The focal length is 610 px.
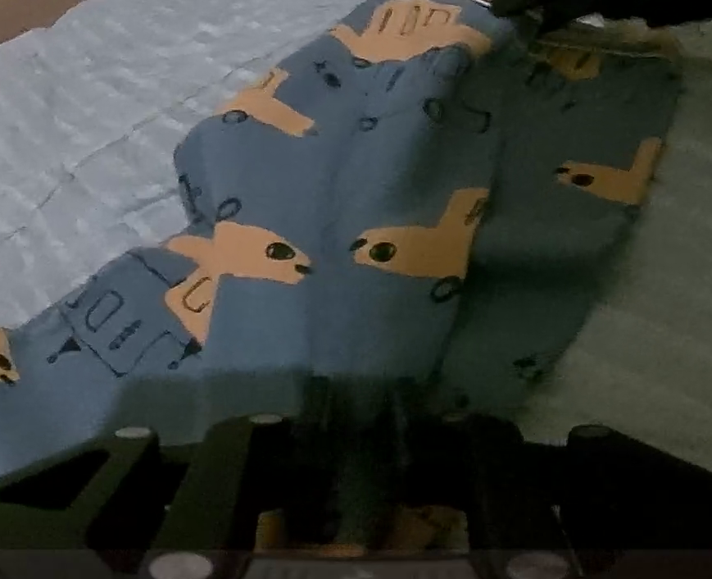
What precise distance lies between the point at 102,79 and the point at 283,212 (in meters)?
0.216

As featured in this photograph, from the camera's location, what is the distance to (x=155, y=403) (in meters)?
0.183

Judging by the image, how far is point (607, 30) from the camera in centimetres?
27.1

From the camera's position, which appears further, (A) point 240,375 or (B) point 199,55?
(B) point 199,55

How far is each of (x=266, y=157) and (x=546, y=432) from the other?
0.469ft

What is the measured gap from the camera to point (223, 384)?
0.179 metres

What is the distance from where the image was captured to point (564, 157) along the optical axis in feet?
0.712

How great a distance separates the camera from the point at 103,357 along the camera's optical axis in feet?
0.665

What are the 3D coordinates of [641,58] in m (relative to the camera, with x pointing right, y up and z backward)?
(0.135, 0.107, -0.251)

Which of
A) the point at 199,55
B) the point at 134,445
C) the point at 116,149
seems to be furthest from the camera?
the point at 199,55

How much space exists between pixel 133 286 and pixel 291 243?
0.063 m

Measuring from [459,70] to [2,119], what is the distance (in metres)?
0.299

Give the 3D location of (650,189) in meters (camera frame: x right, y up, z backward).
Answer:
(0.104, 0.034, -0.197)

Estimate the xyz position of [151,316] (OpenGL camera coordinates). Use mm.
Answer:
(-73, -10, -210)

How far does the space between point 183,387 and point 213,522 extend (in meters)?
0.116

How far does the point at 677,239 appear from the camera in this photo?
180mm

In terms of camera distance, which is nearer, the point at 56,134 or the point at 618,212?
the point at 618,212

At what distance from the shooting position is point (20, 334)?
0.214 meters

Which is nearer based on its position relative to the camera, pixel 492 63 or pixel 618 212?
pixel 618 212

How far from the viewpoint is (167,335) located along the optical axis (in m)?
0.204

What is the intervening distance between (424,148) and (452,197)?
2.5 centimetres

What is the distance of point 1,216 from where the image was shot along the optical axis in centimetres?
28.6

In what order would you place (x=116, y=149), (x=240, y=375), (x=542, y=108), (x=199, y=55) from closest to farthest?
(x=240, y=375)
(x=542, y=108)
(x=116, y=149)
(x=199, y=55)
